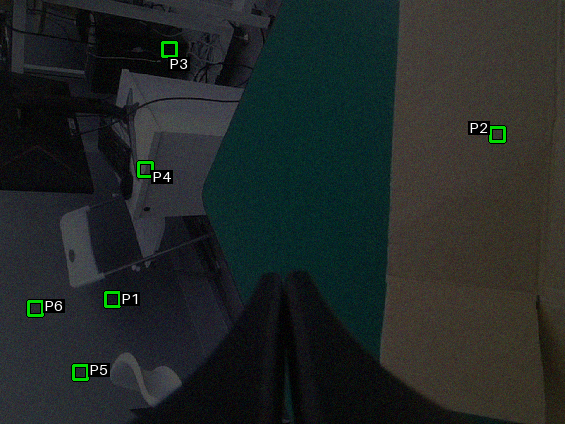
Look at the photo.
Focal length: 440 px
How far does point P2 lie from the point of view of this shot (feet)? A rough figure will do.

Its depth is about 1 ft.

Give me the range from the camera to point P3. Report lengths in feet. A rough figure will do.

Roughly 8 ft.

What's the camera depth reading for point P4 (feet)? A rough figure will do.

6 ft.

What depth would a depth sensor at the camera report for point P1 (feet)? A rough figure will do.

I'd say 8 ft.

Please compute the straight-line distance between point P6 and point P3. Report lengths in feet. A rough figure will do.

approx 5 ft

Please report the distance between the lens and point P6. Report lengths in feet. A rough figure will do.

It's about 7 ft away.

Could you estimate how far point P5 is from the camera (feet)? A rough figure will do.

Its depth is about 7 ft.

